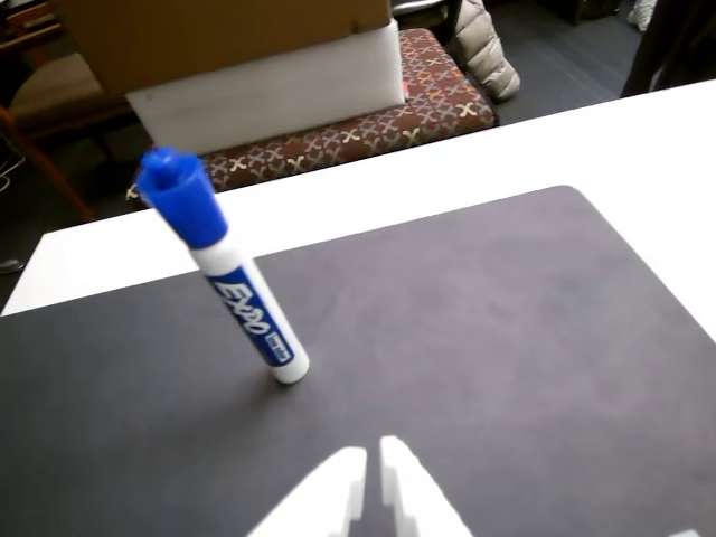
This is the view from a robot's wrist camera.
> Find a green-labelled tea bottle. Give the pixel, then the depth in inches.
Not in the image.
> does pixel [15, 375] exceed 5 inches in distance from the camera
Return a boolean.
True
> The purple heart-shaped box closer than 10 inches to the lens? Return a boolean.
No purple heart-shaped box in this image.
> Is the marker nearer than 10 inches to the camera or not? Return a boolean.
True
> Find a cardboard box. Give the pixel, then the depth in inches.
[224, 35], 20 inches
